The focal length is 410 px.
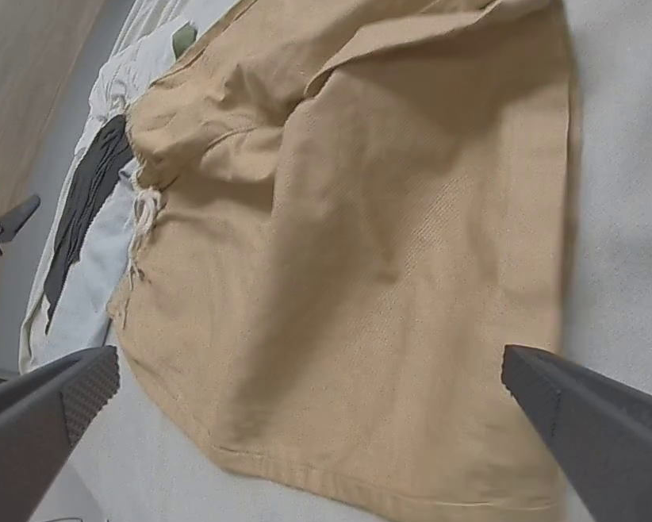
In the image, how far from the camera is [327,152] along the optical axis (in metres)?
0.18

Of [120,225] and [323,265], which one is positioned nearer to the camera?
[323,265]

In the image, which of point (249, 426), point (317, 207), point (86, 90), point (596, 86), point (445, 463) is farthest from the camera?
point (86, 90)

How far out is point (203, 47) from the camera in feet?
1.41

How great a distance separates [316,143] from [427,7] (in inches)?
3.41

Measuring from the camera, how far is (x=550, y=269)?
136 mm

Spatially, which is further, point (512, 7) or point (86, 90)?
point (86, 90)

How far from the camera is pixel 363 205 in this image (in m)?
0.19

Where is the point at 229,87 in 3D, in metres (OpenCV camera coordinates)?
(-0.072, -0.125, 0.276)

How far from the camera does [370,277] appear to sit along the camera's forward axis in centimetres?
20.1

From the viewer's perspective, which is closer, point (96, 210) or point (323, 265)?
point (323, 265)

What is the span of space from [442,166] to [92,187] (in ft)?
1.79

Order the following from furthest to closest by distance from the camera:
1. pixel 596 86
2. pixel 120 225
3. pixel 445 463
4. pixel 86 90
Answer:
pixel 86 90
pixel 120 225
pixel 445 463
pixel 596 86

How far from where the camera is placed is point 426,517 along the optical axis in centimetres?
16.2

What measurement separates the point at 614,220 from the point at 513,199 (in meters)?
0.04

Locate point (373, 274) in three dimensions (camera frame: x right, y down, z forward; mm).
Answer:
(23, 7, 201)

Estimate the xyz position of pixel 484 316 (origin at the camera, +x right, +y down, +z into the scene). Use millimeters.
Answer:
(61, 23, 159)

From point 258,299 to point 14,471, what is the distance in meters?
0.16

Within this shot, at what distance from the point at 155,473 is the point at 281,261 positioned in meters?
0.25

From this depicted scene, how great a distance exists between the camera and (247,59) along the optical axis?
9.56 inches

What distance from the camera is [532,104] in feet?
0.49

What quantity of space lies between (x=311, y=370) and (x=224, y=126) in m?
0.18

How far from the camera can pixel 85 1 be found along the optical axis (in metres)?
0.92
